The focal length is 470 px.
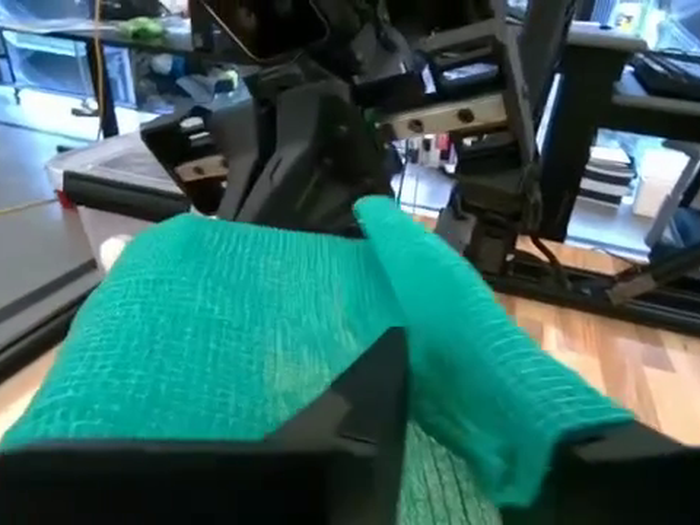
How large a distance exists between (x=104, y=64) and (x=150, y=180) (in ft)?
9.44

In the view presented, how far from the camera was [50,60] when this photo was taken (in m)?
4.08

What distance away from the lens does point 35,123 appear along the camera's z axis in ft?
12.98

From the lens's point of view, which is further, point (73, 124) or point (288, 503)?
point (73, 124)

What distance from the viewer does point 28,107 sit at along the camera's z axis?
4.24 metres

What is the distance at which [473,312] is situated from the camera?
9.2cm

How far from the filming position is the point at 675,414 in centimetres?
44.9

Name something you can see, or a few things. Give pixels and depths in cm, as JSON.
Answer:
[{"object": "teal cloth", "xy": [218, 321], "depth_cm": 11.0}]

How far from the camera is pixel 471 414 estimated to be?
0.09 m

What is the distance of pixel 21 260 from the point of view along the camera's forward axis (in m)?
2.27

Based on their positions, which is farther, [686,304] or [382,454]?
[686,304]

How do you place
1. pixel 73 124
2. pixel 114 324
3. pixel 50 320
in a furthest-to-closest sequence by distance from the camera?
1. pixel 73 124
2. pixel 50 320
3. pixel 114 324

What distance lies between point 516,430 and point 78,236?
283.5 cm

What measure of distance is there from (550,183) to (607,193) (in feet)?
7.11

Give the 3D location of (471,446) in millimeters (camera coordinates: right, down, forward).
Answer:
(23, 35, 88)

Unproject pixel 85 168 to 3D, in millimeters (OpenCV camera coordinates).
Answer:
(-222, -79, 410)

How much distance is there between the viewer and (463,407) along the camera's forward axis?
89 mm

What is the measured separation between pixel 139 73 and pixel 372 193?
11.678ft
